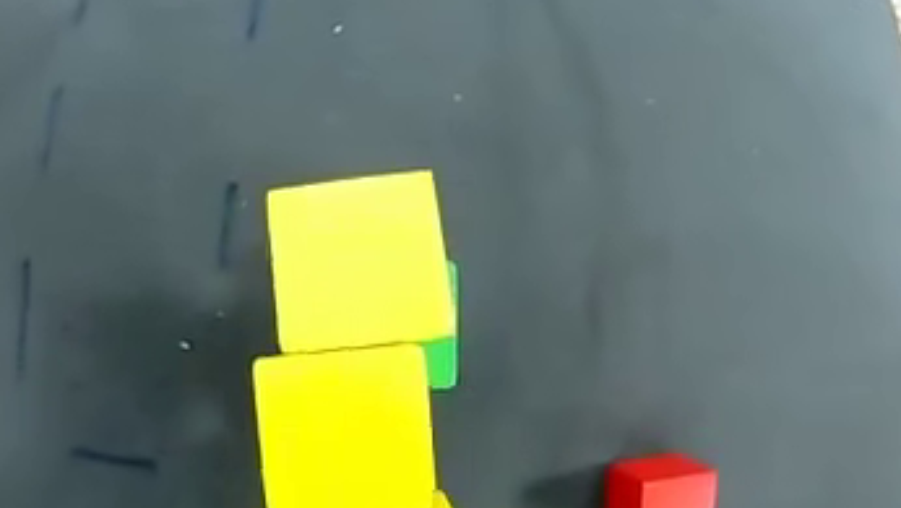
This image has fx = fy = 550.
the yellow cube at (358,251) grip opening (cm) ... 3
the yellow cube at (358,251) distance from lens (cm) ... 10
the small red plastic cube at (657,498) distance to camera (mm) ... 153
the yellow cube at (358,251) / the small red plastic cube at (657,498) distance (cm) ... 13
